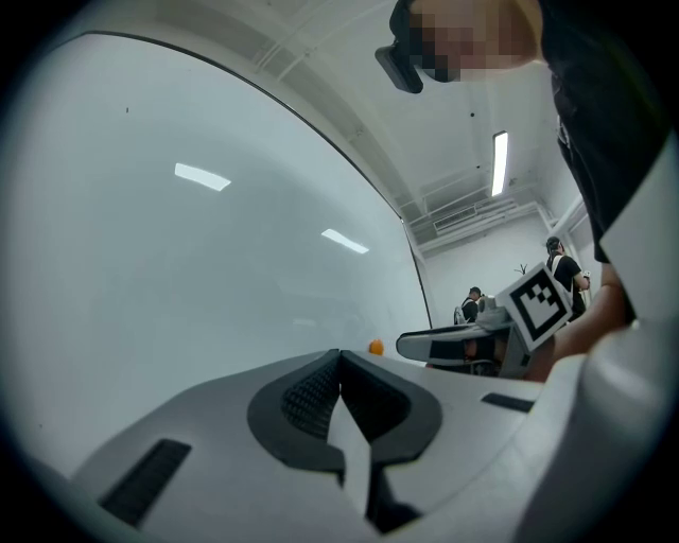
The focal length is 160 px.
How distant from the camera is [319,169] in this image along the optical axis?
26.8 cm

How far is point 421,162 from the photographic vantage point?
216.2 cm

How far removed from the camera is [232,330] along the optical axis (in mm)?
101

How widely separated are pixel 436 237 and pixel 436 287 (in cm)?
119.1

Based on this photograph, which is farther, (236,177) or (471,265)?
(471,265)

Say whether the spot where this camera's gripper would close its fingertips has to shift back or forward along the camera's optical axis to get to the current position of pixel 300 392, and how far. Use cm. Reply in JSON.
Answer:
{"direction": "back", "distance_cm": 4.6}

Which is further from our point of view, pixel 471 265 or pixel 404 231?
pixel 471 265

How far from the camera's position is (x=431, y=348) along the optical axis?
0.151 m

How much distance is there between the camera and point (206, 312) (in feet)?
0.298

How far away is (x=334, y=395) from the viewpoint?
0.095 meters

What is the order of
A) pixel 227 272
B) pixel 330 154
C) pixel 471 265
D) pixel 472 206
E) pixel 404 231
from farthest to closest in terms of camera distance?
pixel 471 265 > pixel 472 206 > pixel 404 231 > pixel 330 154 > pixel 227 272

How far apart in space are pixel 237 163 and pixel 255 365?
20.0cm

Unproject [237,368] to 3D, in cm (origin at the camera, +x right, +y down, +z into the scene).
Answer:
(-7.5, 7.0, 9.4)

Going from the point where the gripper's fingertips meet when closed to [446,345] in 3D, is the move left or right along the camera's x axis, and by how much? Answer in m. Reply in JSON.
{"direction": "right", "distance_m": 0.101}

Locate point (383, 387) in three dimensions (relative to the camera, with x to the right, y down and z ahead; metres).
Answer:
(0.020, 0.055, 0.065)

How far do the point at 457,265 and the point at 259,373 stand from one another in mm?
4169

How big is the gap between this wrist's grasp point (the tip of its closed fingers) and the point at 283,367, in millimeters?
52

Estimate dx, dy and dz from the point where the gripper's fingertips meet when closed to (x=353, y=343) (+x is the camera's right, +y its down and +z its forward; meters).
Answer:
(0.008, 0.039, 0.086)

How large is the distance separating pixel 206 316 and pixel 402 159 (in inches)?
113.47

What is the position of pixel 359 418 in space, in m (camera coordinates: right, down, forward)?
(0.011, 0.093, 0.080)

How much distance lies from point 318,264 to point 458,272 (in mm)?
4014

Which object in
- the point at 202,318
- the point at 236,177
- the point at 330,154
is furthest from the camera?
the point at 330,154

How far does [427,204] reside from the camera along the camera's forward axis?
302.4 centimetres

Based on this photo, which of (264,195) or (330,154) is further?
(330,154)

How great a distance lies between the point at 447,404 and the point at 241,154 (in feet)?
0.863

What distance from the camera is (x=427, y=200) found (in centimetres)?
293.9

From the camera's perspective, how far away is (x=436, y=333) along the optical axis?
16.3 cm
